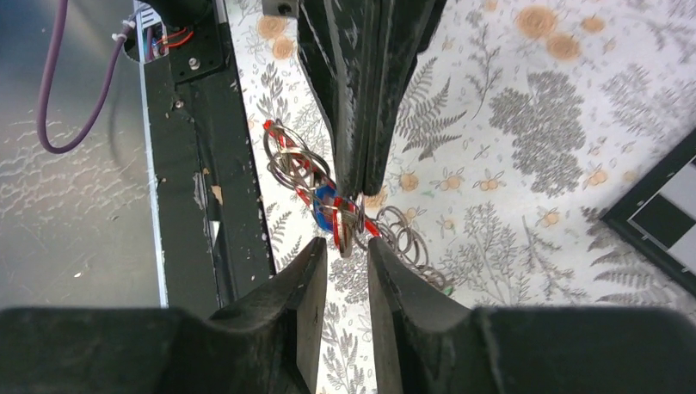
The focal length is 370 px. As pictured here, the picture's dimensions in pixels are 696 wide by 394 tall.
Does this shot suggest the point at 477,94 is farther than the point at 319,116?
No

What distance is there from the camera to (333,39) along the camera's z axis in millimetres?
120

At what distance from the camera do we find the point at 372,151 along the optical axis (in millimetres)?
125

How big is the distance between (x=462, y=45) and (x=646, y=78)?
179mm

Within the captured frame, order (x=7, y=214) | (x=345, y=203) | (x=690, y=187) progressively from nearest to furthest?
(x=345, y=203), (x=690, y=187), (x=7, y=214)

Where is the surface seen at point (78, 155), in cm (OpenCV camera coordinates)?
(-34.2, -5.3, 46.9)

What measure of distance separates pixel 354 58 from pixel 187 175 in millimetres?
362

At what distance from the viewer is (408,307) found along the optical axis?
0.252ft

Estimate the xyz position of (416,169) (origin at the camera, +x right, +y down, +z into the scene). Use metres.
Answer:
(0.070, -0.027, 0.378)

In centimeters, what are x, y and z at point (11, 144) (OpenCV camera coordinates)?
(-45.3, -7.1, 49.6)

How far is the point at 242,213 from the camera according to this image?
40.3 centimetres

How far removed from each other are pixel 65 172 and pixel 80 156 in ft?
0.089

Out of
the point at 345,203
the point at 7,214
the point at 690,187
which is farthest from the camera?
the point at 7,214

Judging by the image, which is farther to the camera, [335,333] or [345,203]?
[335,333]

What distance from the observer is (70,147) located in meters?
0.433

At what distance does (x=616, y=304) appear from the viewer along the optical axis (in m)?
0.314

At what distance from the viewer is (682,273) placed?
29.3 centimetres

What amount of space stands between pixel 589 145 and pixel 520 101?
0.078 metres

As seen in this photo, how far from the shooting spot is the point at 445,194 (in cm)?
36.6

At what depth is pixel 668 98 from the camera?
34.8cm

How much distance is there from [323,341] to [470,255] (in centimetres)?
16.1

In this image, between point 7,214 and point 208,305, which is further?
point 7,214

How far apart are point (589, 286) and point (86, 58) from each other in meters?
0.661
